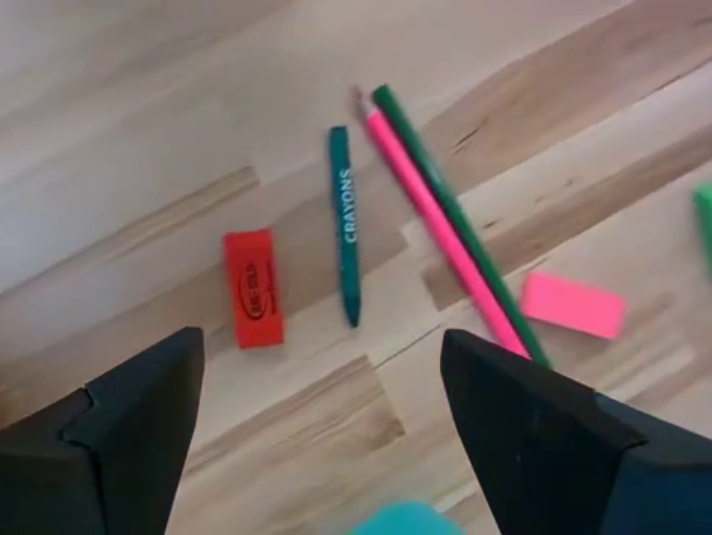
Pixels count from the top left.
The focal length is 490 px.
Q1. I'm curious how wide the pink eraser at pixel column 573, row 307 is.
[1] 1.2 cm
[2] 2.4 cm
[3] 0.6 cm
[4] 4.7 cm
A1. [2] 2.4 cm

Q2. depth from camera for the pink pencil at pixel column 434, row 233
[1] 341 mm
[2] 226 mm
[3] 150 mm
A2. [2] 226 mm

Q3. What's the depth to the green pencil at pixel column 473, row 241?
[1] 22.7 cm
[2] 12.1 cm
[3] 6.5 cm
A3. [1] 22.7 cm

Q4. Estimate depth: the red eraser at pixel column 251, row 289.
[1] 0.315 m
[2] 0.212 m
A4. [2] 0.212 m

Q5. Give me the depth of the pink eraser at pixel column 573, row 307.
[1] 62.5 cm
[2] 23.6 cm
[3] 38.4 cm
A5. [2] 23.6 cm

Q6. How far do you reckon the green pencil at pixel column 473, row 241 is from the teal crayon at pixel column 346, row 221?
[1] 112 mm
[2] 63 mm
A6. [2] 63 mm

